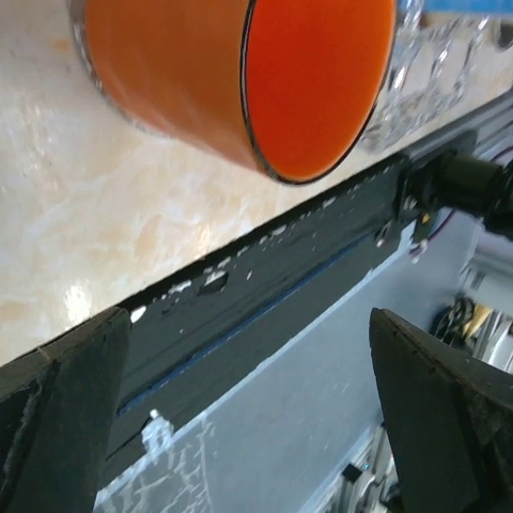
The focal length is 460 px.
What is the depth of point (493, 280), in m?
0.825
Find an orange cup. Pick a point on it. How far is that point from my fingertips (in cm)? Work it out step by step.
Where the fingertips would meet: pixel (248, 316), depth ≈ 14.9 cm
Orange cup: pixel (289, 96), depth ≈ 18.8 cm
Forward = object depth - fingertip depth = 18.8 - 14.9 = 3.9 cm
Right of the fingertips ≈ 1.7 cm
Down from the fingertips ≈ -8.5 cm
Total distance = √(forward² + right² + down²) = √(3.9² + 1.7² + (-8.5)²) = 9.5 cm
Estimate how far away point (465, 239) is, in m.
0.746
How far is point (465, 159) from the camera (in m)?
0.491
